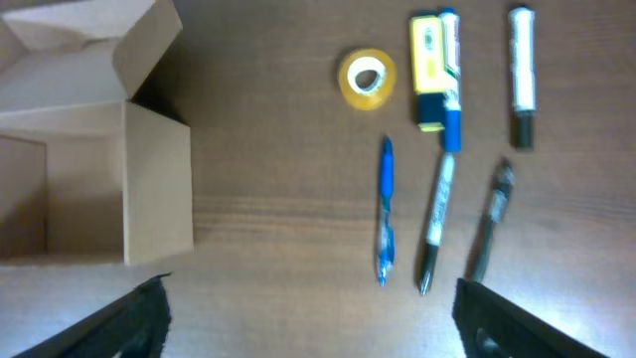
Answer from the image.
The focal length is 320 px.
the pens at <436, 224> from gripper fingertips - 24 cm.
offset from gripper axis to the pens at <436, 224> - 11 cm to the right and 10 cm down.
